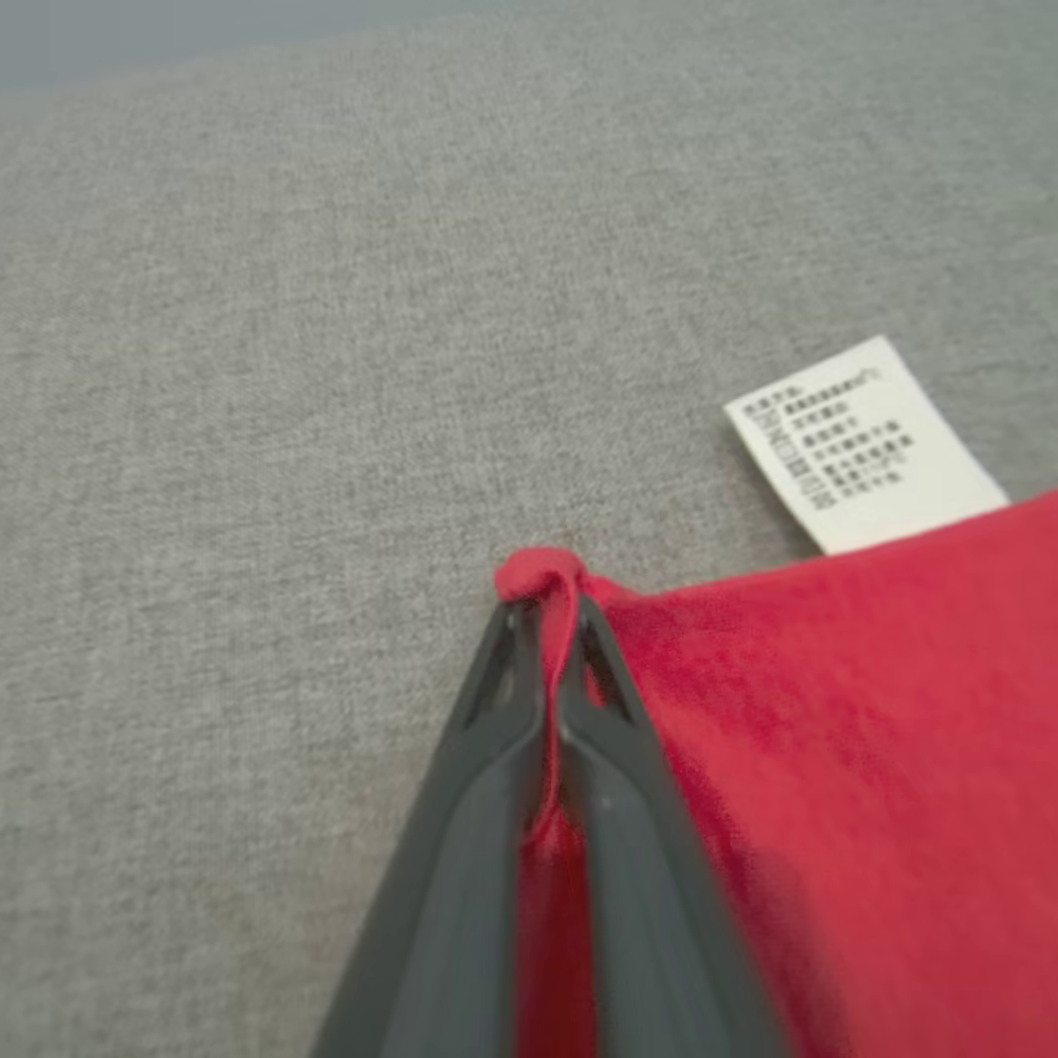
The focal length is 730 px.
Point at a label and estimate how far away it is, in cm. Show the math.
Pixel: (866, 441)
Endpoints: (798, 370), (919, 531)
Span in pixels = sqrt((919 - 798)^2 + (531 - 370)^2) = 201 px
True span ≈ 3.0 cm
Distance = focal length * true span / span in pixels = 730 * 3.0 / 201 = 10.9 cm
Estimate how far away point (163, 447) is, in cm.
11.9
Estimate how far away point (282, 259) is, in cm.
14.2
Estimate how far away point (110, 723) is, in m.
0.10
